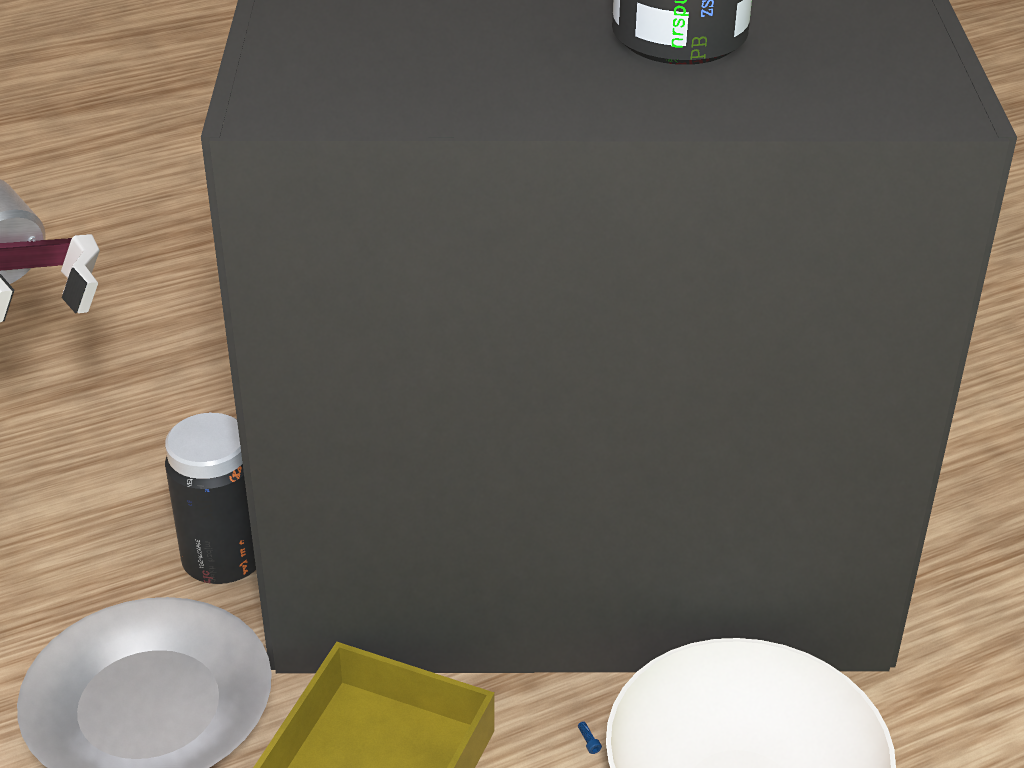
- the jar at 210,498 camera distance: 109.8 cm
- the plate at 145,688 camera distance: 107.6 cm
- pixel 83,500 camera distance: 122.4 cm
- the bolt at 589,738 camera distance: 104.3 cm
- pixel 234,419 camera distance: 111.8 cm
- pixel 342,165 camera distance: 84.7 cm
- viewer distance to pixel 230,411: 130.7 cm
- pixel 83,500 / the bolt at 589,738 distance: 43.6 cm
